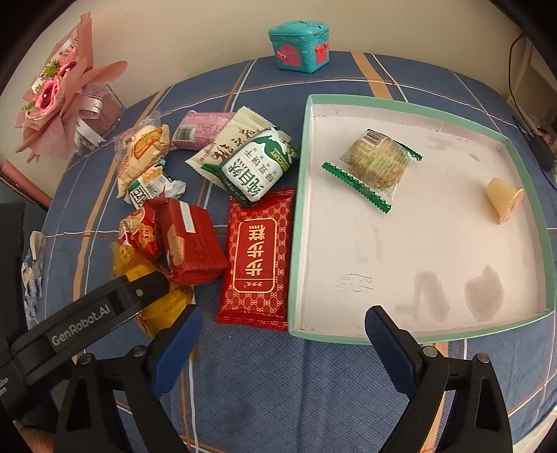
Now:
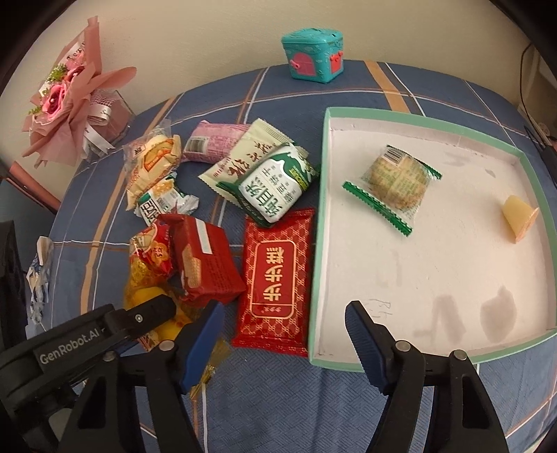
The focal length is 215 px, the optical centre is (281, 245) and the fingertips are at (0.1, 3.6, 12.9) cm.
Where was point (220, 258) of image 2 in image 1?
[204, 237]
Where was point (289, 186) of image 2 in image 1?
[270, 167]
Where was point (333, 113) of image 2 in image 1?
[315, 100]
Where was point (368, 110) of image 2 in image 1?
[350, 97]
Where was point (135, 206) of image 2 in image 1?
[125, 193]
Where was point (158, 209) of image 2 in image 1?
[147, 194]
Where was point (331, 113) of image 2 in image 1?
[314, 100]
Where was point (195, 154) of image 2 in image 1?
[183, 142]
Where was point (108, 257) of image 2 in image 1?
[99, 245]
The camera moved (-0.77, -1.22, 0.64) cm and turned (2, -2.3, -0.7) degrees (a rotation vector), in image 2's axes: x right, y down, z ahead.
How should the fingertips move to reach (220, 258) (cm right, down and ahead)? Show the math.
Same point in image 1: (204, 237)
Lens distortion: too large to triangulate
Depth by eye ≈ 15.3 cm
Right of the camera ≈ -4.5 cm
Down from the camera ≈ 1.0 cm
Offset = (right, down, depth) - fingertips = (-4.5, 1.0, 15.3) - (0.1, 3.6, 12.9) = (-4.6, -2.6, 2.4) cm
If I closed now, would that point be between the fingertips? no
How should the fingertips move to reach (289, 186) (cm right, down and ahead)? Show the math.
Same point in image 1: (270, 167)
Lens distortion: too large to triangulate
Depth by eye ≈ 16.5 cm
Right of the camera = (x - centre x) * depth / focal length = (289 - 281) * 16.5 / 215 = 0.6 cm
Down from the camera = (y - centre y) * depth / focal length = (186 - 245) * 16.5 / 215 = -4.5 cm
Offset = (right, down, depth) - fingertips = (0.6, -4.5, 16.5) - (0.1, 3.6, 12.9) = (0.5, -8.1, 3.6) cm
If I closed now, would that point be between the fingertips? no
